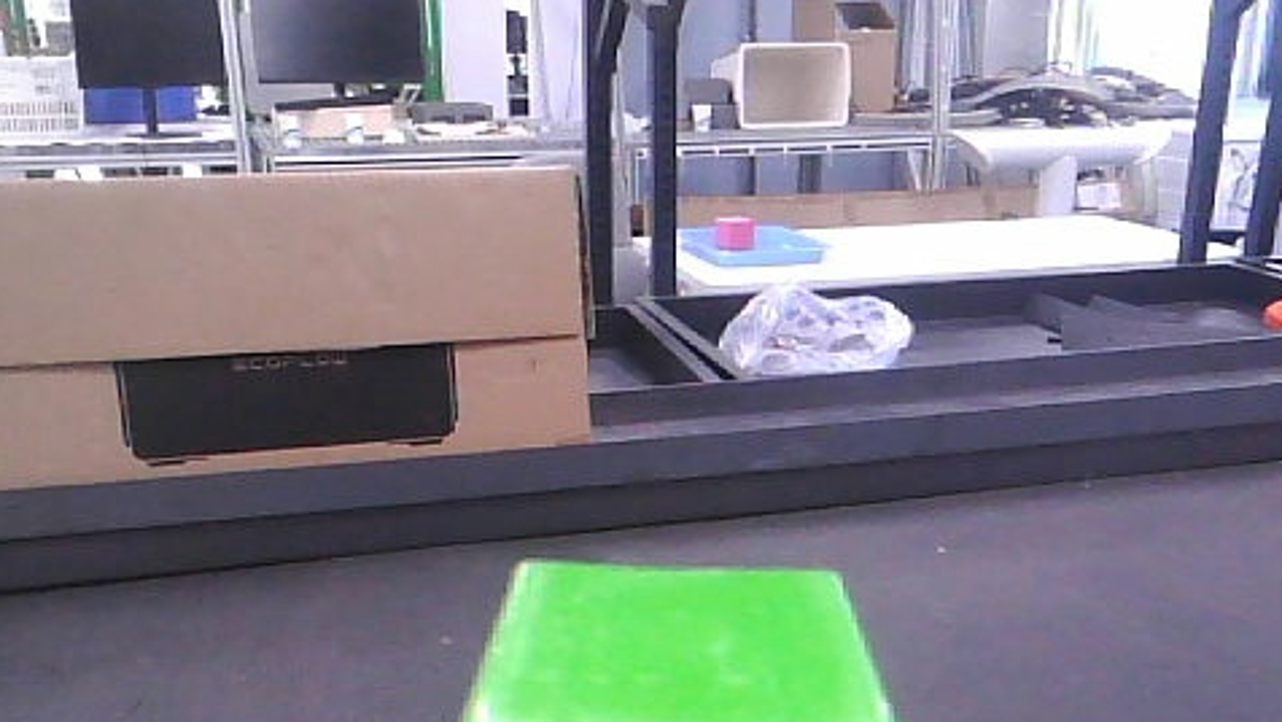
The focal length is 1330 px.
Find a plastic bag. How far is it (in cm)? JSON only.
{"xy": [793, 332], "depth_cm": 176.1}
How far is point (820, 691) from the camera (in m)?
0.097
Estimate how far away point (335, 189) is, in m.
0.921
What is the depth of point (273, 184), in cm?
90.8
